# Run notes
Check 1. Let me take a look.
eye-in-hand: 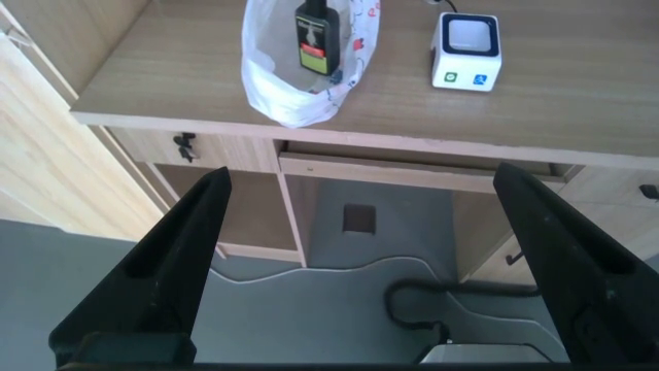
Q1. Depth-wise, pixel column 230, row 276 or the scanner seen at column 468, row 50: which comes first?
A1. The scanner seen at column 468, row 50.

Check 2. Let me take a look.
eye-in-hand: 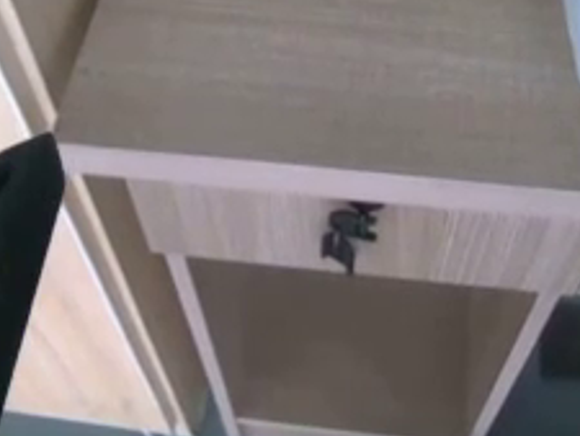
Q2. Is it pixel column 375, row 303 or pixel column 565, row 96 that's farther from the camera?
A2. Pixel column 375, row 303.

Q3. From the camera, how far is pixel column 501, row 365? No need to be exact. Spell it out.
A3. Thirty inches.

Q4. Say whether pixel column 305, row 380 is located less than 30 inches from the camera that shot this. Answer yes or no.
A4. No.

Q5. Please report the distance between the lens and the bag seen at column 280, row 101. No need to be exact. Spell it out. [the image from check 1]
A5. Eighteen inches.

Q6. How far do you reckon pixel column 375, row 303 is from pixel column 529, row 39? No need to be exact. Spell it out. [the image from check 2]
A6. Twenty-four inches.

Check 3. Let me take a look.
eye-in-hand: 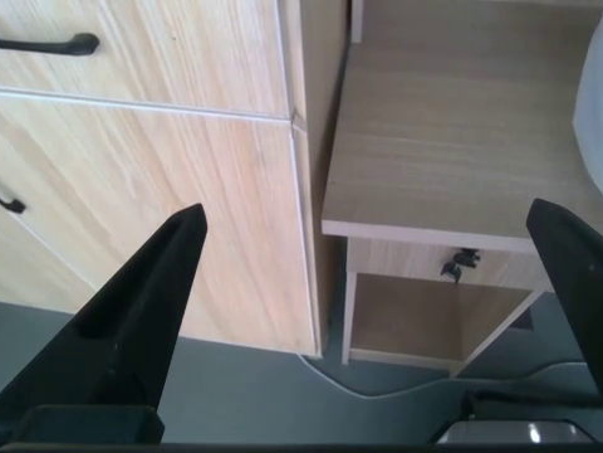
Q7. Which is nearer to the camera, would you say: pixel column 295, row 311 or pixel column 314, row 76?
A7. Pixel column 314, row 76.

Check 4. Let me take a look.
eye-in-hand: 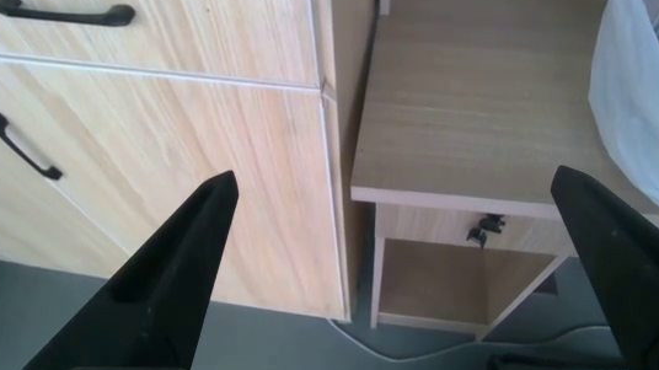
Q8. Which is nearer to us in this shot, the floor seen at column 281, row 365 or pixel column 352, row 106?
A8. Pixel column 352, row 106.

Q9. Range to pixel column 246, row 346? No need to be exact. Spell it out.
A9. Forty-two inches.

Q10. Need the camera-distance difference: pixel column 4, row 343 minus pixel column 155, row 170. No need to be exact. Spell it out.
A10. Twenty-three inches.

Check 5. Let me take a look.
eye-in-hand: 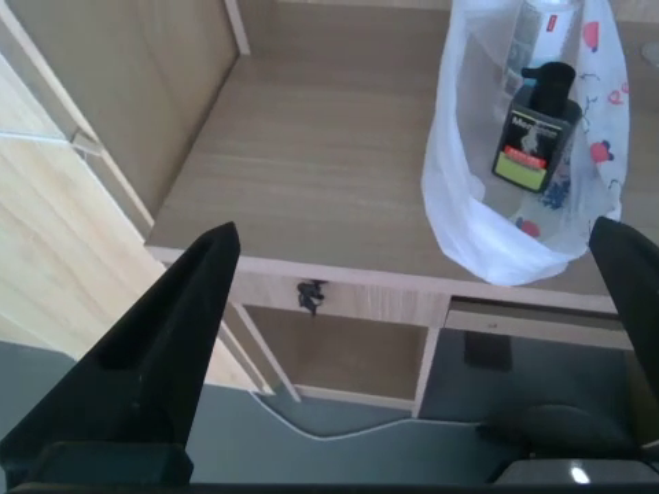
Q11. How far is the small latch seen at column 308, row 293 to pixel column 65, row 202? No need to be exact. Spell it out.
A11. Eleven inches.

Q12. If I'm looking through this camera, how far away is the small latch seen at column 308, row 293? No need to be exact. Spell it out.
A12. Twenty inches.

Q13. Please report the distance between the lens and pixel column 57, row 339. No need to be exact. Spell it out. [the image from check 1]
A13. Three inches.

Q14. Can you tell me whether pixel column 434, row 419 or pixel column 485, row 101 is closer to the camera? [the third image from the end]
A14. Pixel column 485, row 101.

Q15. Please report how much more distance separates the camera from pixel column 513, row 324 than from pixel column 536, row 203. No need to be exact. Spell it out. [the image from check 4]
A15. Twenty-four inches.

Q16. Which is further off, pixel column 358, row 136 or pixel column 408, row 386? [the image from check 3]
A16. Pixel column 408, row 386.

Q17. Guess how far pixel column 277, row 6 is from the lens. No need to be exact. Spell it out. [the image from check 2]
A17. Twenty inches.

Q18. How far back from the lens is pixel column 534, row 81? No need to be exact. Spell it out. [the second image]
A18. Nineteen inches.

